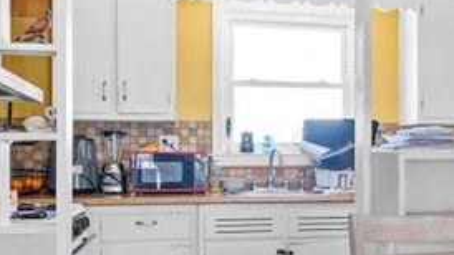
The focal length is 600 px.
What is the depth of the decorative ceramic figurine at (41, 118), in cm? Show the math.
Endpoints: (22, 122), (56, 122)
Actual size ≈ 13.5 cm
Size in the image = 56 - 22 = 34 px
Distance from the camera = focal length × actual size / size in the image = 600 × 13.5 / 34 = 238.2 cm
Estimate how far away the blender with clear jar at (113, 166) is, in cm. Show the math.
Endpoints: (114, 129), (112, 194)
Actual size ≈ 39.6 cm
Size in the image = √((114 - 112)² + (194 - 129)²) = 65 px
Distance from the camera = focal length × actual size / size in the image = 600 × 39.6 / 65 = 365.5 cm
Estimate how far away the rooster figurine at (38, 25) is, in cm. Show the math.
Endpoints: (15, 38), (50, 38)
Actual size ≈ 11.7 cm
Size in the image = 50 - 15 = 35 px
Distance from the camera = focal length × actual size / size in the image = 600 × 11.7 / 35 = 200.6 cm
